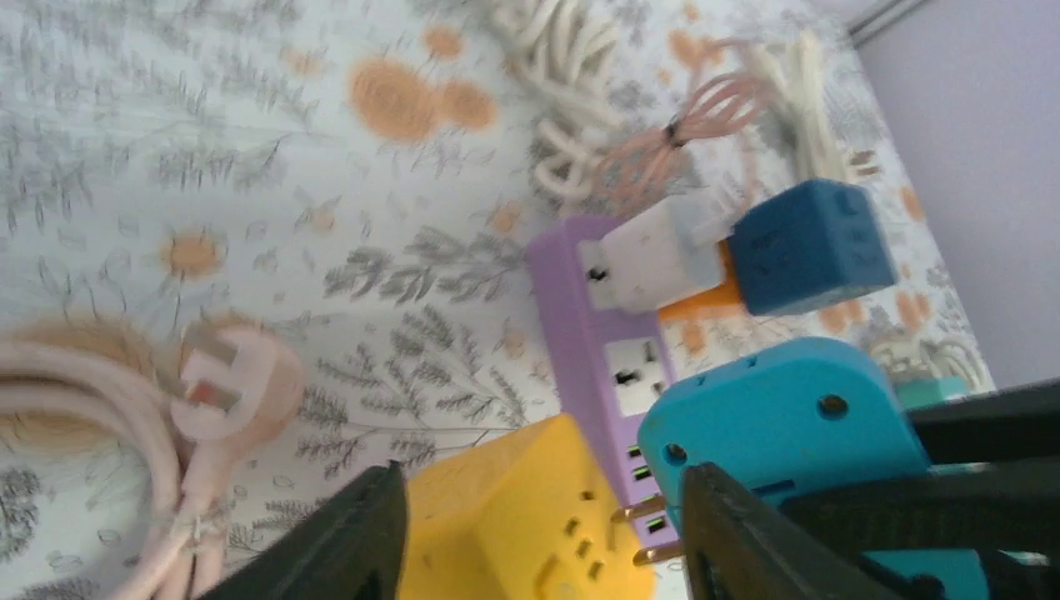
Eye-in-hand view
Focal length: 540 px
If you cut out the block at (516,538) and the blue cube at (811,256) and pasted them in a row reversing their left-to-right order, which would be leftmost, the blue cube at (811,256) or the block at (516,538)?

the blue cube

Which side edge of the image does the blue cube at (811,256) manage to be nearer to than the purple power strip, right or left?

right

